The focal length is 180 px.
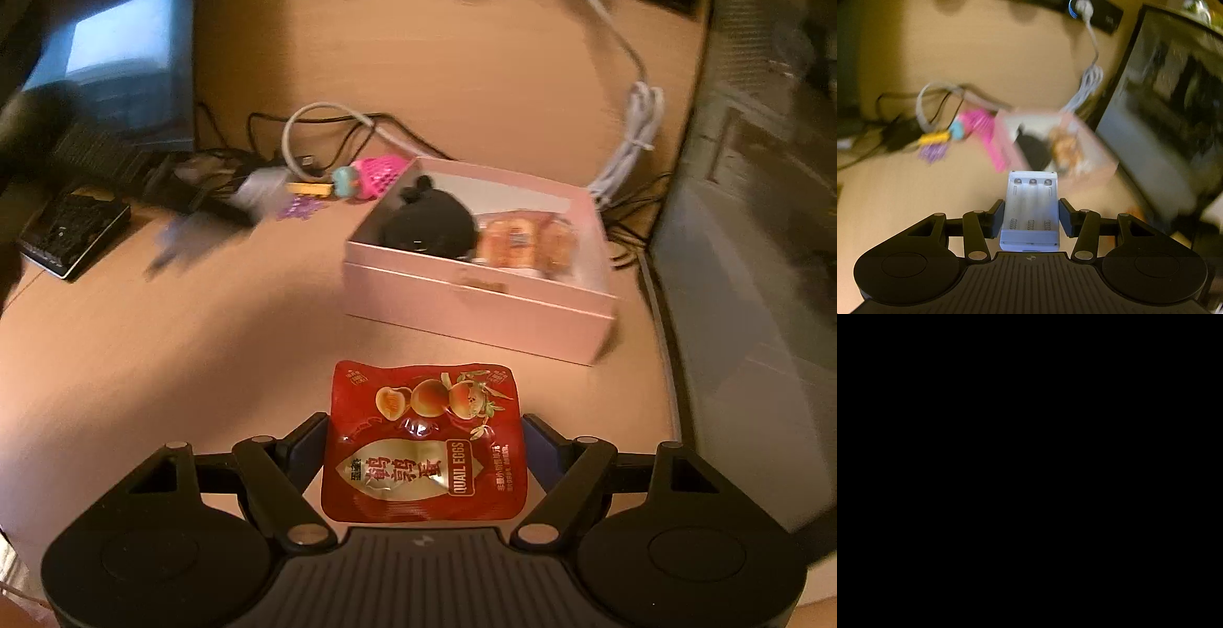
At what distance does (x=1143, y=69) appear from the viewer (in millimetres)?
350

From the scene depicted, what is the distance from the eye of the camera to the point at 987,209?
0.28 metres

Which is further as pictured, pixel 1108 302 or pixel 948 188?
pixel 948 188

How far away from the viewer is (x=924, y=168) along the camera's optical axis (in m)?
0.30

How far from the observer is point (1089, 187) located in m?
0.34

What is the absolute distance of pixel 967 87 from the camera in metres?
0.37

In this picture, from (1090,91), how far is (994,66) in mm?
254

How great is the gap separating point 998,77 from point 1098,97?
0.30m

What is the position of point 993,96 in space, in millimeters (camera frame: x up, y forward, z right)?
(154, 416, -88)

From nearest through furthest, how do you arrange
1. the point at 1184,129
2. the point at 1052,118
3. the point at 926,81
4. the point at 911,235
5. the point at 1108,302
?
1. the point at 1108,302
2. the point at 911,235
3. the point at 1184,129
4. the point at 926,81
5. the point at 1052,118

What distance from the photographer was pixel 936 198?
26.6cm

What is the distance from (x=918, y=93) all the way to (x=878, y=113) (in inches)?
4.74

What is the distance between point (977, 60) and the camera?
0.34 meters

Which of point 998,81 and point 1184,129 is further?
point 998,81

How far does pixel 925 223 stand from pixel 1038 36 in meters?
0.42

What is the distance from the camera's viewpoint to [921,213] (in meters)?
0.24

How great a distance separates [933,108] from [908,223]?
0.27 metres

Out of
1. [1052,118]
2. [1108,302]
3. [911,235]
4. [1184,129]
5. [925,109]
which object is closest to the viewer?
[1108,302]

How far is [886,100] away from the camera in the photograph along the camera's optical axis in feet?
1.00

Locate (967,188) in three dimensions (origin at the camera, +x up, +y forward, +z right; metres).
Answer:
(-0.048, 0.297, -0.109)

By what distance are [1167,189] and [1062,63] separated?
38.5 cm

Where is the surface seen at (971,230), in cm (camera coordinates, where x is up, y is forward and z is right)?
(-3.3, 7.7, -2.8)

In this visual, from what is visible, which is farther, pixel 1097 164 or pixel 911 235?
pixel 1097 164
